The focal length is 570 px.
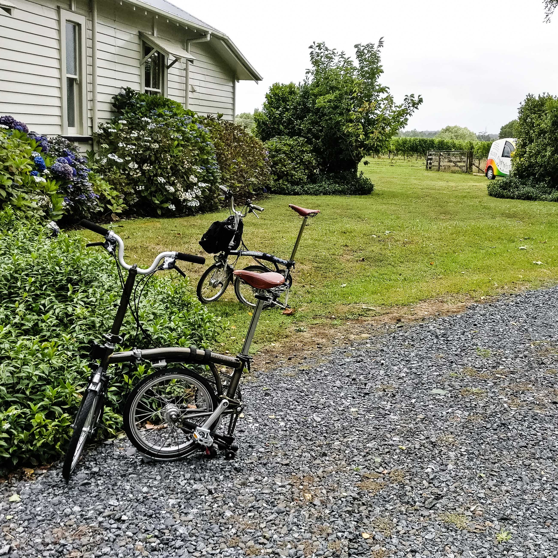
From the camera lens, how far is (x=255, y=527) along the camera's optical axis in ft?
8.86

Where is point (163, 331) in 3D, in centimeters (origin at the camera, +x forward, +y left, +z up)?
(402, 82, -37)

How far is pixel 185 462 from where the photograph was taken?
10.7 feet

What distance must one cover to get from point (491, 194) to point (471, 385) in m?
16.3

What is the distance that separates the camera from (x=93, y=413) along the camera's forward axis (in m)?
3.05

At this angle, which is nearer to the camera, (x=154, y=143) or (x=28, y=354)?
(x=28, y=354)

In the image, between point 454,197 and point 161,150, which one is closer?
point 161,150

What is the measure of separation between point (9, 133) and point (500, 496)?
790 cm

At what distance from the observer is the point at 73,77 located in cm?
1112

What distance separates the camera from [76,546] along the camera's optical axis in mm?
2502

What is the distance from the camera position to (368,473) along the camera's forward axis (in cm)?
323

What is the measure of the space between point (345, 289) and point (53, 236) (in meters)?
4.10

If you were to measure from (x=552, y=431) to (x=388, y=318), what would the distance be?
8.64 ft

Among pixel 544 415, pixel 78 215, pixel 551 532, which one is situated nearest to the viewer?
pixel 551 532

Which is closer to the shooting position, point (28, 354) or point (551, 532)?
point (551, 532)

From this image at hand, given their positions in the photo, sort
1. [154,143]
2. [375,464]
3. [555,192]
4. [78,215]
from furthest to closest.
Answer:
[555,192]
[154,143]
[78,215]
[375,464]

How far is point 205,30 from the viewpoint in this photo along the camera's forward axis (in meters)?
14.5

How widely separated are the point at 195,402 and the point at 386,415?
4.58 ft

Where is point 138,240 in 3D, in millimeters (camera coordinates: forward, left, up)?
(9062, 2254, 622)

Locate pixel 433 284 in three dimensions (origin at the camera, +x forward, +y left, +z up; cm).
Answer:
(775, -211, -8)

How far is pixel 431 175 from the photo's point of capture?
1127 inches

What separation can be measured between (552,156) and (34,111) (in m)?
14.9

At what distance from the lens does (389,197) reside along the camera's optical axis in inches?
711
